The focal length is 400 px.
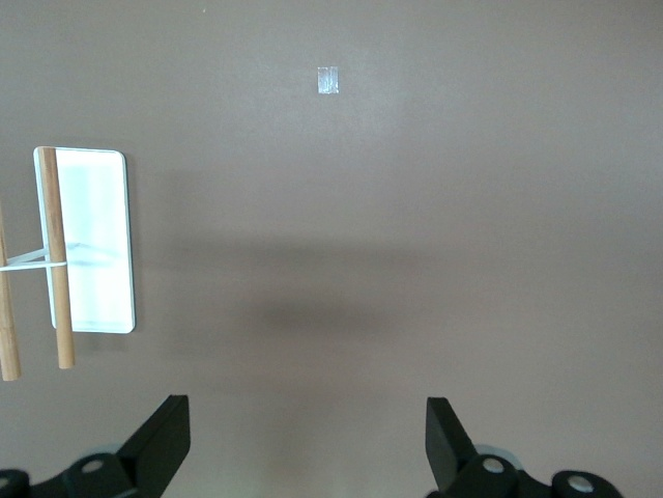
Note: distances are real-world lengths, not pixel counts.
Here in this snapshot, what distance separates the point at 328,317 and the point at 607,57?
478 millimetres

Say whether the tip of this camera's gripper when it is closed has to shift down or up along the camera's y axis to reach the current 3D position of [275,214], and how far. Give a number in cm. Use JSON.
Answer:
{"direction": "up", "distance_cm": 11.3}

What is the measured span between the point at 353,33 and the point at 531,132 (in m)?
0.25

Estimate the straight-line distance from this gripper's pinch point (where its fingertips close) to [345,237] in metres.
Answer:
0.37

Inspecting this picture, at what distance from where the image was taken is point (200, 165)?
50.3cm

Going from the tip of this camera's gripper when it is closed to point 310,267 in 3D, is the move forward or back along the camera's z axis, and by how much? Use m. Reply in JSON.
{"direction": "forward", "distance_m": 0.372}

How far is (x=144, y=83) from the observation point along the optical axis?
48.0cm

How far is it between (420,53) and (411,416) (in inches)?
19.43

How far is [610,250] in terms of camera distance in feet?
1.77

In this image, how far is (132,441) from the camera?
117mm

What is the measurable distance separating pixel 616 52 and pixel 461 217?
10.56 inches

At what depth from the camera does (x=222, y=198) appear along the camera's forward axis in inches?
20.19

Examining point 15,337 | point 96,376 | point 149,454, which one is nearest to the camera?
point 149,454

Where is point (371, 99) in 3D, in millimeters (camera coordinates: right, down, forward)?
(45, -189, 490)

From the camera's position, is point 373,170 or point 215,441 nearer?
point 373,170

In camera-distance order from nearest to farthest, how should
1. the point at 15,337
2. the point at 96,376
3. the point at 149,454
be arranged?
the point at 149,454
the point at 15,337
the point at 96,376

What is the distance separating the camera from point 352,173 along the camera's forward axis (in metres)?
0.51

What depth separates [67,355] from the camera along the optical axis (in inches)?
17.35

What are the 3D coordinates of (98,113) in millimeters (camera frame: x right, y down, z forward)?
(-288, -171, 486)

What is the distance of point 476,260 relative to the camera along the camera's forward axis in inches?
21.25

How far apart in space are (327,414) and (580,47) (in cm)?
58.4

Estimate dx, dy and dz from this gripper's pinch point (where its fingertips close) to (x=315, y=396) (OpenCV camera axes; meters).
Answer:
(-0.018, 0.145, 0.415)

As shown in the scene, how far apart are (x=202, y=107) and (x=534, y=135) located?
1.361ft

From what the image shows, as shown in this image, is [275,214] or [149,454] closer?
[149,454]

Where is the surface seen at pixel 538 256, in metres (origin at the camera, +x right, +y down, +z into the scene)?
(0.275, 0.005, 0.540)

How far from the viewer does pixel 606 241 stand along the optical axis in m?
0.54

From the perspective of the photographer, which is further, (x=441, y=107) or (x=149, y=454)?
(x=441, y=107)
